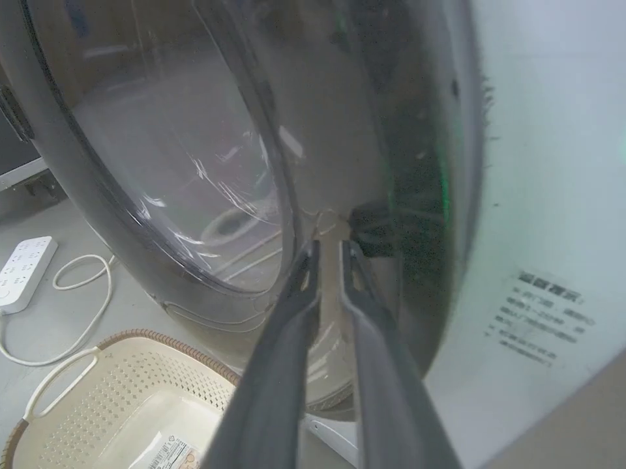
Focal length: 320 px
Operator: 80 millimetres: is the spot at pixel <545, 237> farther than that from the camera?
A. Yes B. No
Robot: A. Yes
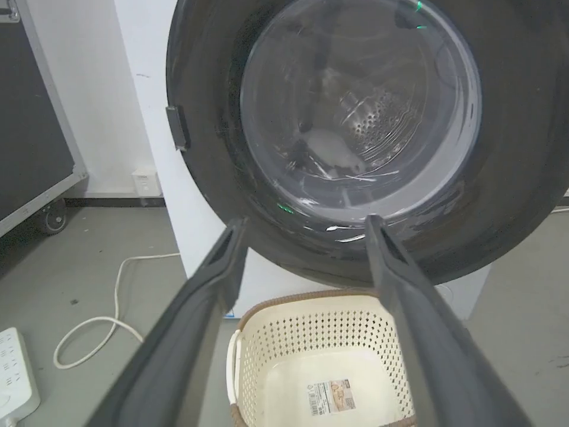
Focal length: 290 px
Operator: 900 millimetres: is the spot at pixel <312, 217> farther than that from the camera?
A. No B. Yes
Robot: A. No
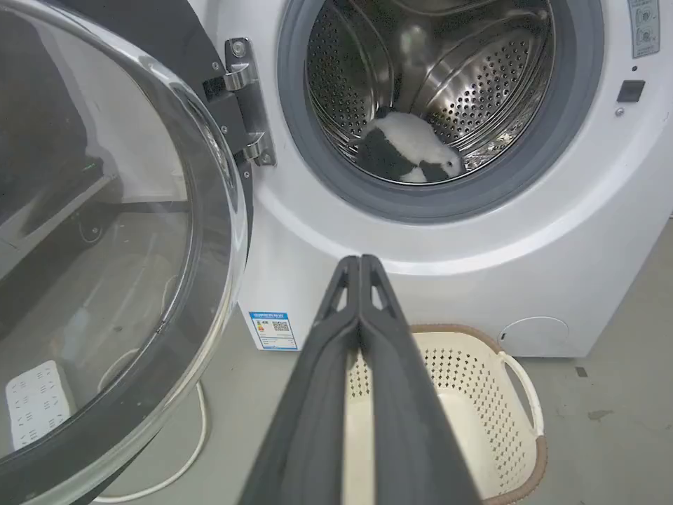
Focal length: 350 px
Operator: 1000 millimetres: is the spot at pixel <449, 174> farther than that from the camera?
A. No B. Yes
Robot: A. No
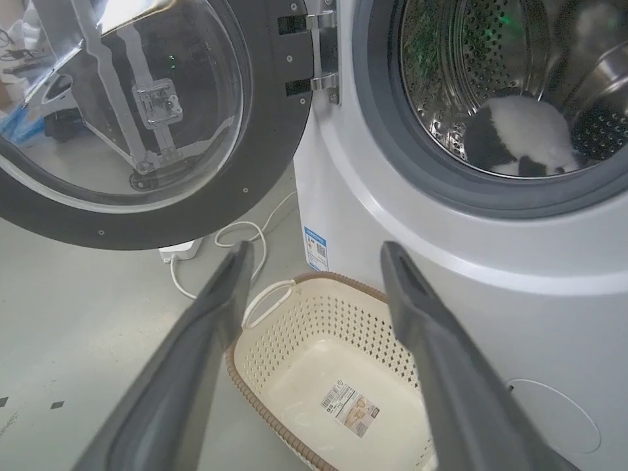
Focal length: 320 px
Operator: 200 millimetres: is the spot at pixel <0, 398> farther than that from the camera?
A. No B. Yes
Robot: B. Yes
